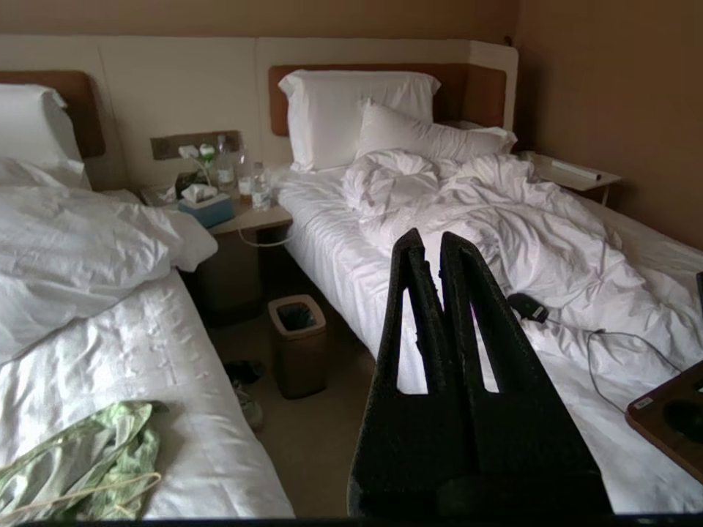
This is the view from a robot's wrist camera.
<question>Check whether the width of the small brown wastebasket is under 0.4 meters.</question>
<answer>Yes</answer>
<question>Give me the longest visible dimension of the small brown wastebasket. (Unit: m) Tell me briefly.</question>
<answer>Roughly 0.39 meters.</answer>
